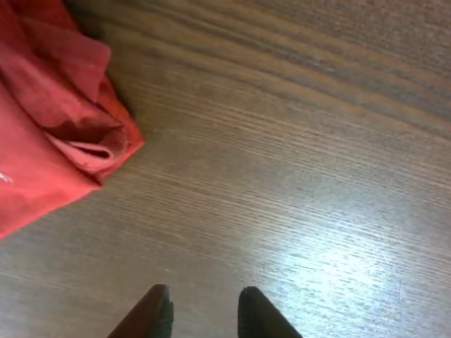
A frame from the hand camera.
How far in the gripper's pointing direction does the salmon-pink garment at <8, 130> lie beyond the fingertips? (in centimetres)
9.2
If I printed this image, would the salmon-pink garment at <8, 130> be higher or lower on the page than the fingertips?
higher
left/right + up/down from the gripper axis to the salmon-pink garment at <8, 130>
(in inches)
4.0 to the left, 1.0 up
